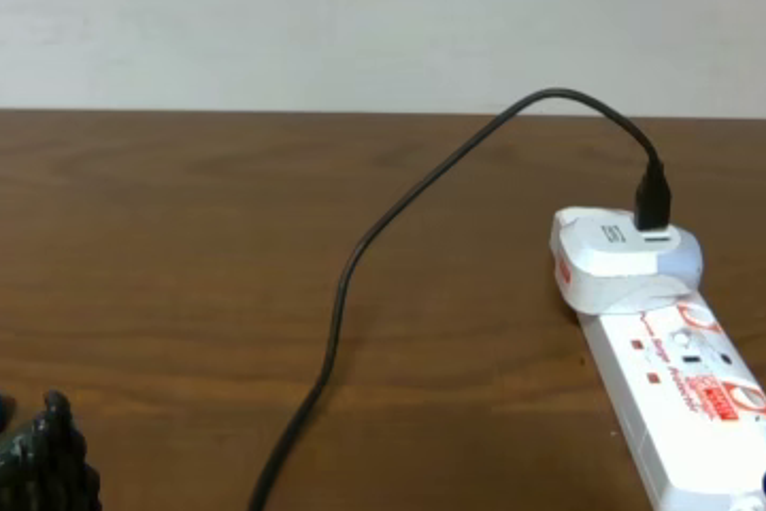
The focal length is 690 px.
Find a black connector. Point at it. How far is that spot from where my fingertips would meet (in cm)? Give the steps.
Where the fingertips would meet: pixel (415, 474), depth ≈ 9.5 cm
Black connector: pixel (652, 190), depth ≈ 34.5 cm
Ahead = object depth - fingertip depth = 34.5 - 9.5 = 25.0 cm
Right of the fingertips ≈ 11.8 cm
Down from the fingertips ≈ -5.0 cm
Total distance = √(ahead² + right² + down²) = √(25.0² + 11.8² + (-5.0)²) = 28.1 cm
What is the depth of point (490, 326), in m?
0.38
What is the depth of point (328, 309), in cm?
38.9
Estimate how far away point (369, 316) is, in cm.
38.6
